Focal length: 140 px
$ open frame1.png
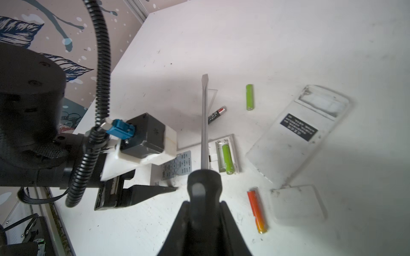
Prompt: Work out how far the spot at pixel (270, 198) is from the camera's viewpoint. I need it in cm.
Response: about 17.2 cm

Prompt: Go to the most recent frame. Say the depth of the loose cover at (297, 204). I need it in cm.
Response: about 15.9 cm

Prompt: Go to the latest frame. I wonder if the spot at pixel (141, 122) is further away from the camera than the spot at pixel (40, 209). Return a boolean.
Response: false

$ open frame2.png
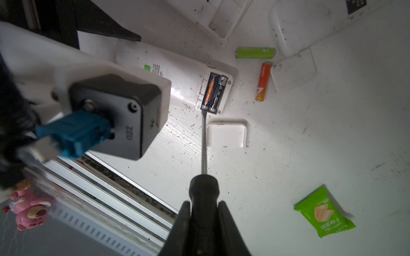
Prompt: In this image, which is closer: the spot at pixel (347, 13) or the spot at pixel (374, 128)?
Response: the spot at pixel (347, 13)

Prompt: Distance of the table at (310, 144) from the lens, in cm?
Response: about 20.5 cm

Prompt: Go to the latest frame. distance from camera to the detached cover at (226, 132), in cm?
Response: about 20.4 cm

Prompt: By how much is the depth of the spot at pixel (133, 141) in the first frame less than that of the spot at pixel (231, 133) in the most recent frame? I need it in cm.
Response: 8.3 cm

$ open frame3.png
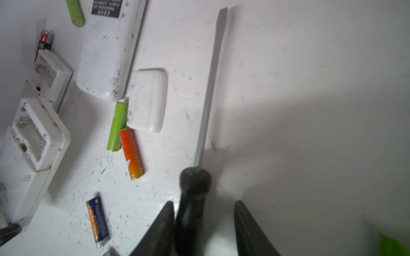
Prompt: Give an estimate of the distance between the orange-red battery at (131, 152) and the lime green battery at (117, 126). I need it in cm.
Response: about 2.7 cm

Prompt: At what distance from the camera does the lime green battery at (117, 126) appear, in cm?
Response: about 13.2 cm

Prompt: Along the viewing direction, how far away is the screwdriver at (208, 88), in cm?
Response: about 10.7 cm

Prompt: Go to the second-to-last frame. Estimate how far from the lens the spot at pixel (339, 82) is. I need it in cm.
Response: about 18.0 cm

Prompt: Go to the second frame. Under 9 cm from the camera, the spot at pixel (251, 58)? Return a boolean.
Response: false

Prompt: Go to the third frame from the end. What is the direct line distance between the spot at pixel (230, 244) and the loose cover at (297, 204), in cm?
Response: about 13.9 cm

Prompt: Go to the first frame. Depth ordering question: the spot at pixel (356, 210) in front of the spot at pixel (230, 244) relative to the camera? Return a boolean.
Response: false

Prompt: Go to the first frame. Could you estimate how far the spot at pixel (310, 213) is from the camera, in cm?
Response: about 15.3 cm

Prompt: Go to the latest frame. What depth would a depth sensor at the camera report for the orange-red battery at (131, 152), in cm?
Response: about 12.7 cm

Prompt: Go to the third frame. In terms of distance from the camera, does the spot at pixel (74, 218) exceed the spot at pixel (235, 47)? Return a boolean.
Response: true

